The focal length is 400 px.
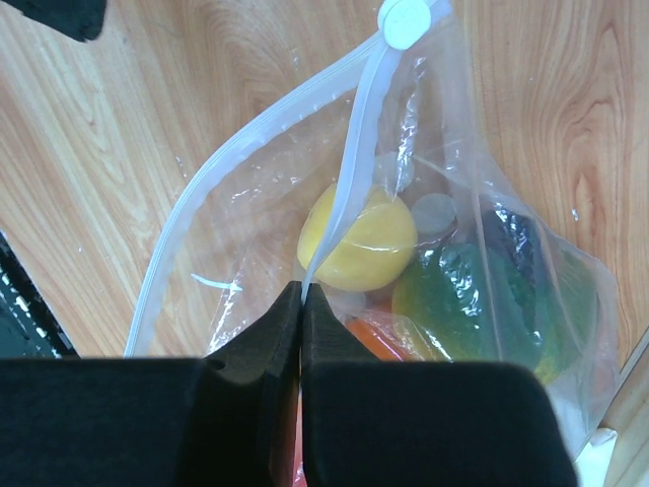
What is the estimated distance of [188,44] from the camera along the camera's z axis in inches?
8.16

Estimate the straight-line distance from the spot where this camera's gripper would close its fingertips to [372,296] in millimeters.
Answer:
94

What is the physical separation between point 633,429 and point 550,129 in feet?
0.795

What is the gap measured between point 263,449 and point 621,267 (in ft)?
1.032

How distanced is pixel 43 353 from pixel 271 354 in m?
0.268

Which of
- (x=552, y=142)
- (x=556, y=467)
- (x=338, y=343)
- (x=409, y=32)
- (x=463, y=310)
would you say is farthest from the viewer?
(x=552, y=142)

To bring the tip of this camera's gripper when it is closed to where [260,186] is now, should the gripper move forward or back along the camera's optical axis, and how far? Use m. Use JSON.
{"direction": "forward", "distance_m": 0.089}

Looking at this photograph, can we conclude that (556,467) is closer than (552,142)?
Yes

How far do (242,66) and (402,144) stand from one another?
3.96 inches

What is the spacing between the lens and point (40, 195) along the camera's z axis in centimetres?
23.0

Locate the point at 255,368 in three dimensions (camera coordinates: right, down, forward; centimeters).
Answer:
(-1.2, 2.3, 7.2)

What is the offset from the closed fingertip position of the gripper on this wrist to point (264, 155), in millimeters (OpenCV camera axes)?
(-27, -70, 83)

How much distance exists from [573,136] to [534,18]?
2.93 inches

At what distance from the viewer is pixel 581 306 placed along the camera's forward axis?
0.250 meters

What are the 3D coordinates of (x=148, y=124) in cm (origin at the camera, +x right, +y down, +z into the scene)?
(-9.7, -6.6, 22.0)

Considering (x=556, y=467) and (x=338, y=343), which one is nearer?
(x=556, y=467)

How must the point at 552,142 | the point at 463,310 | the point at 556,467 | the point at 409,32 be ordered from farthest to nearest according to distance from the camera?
the point at 552,142 > the point at 463,310 > the point at 409,32 > the point at 556,467

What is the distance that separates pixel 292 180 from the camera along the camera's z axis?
0.238 metres

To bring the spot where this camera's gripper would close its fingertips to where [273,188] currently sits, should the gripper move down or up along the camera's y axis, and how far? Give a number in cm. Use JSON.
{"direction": "up", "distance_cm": 5.1}

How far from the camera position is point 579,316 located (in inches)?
9.80

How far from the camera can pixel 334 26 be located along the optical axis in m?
0.210

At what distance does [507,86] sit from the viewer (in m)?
0.228

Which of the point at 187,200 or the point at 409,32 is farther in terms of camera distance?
the point at 187,200

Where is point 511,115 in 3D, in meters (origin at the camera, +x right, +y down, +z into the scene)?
(0.114, -0.075, 0.234)

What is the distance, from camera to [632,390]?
0.307 meters

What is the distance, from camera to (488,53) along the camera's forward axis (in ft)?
0.723

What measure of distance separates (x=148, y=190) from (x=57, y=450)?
0.226 m
